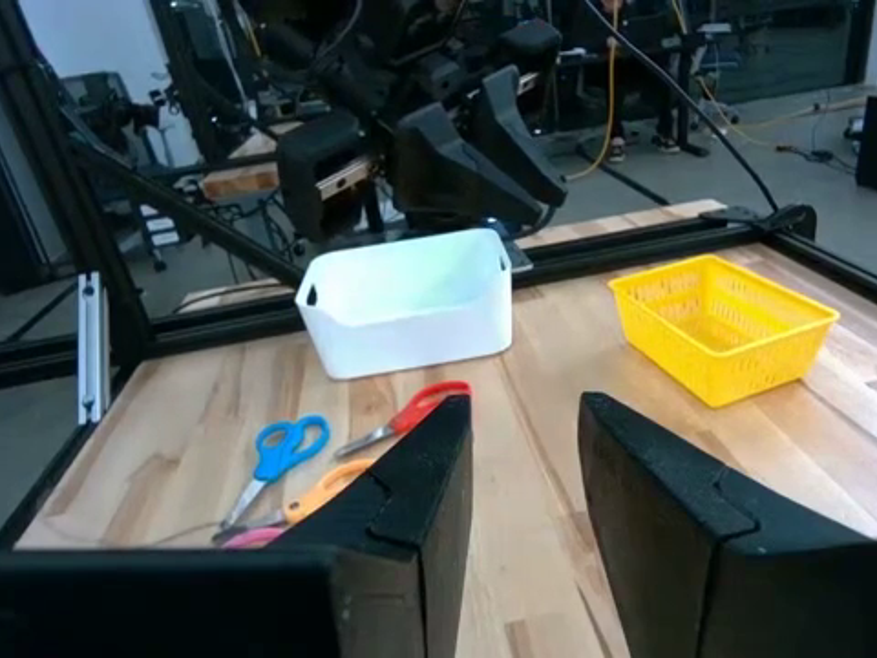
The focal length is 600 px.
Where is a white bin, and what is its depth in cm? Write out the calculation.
Position in the image: (406, 317)
Edge pixels: (303, 321), (510, 287)
Size in the image = sqrt((510 - 303)**2 + (321 - 287)**2) = 210 px
True size ~ 18.6 cm
Depth = focal length * true size / size in the image = 600 * 18.6 / 210 = 53.1 cm
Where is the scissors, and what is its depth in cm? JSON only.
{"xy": [366, 441], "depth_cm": 46.1}
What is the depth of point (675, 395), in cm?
46.8
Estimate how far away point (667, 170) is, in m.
3.905
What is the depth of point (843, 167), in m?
3.687
